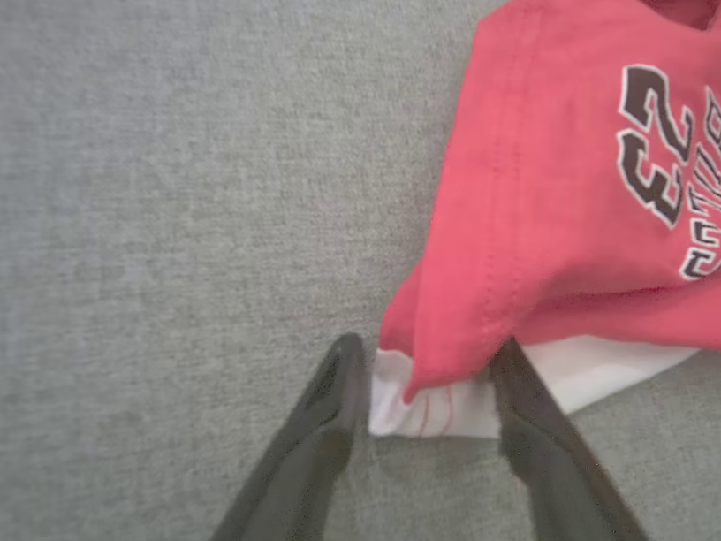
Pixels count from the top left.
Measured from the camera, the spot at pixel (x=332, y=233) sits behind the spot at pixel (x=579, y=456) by 5 cm.
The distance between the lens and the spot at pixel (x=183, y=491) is 9 cm.
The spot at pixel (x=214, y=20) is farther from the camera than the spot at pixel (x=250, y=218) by 2 cm.
